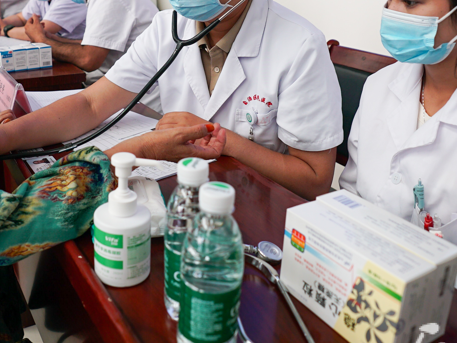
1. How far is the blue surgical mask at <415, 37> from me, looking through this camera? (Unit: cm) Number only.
85.1
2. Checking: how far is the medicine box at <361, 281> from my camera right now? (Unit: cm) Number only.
49.9
